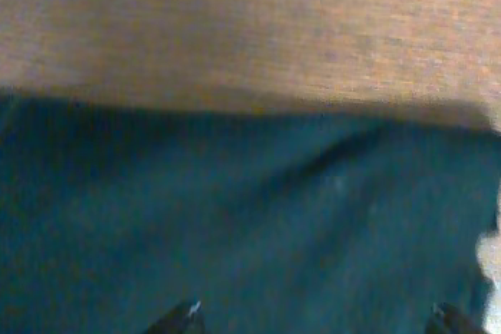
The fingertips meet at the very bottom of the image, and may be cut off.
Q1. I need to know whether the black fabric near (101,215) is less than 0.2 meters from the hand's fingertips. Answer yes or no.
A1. yes

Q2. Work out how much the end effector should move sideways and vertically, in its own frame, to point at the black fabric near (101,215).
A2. left 0.089 meters, down 0.031 meters

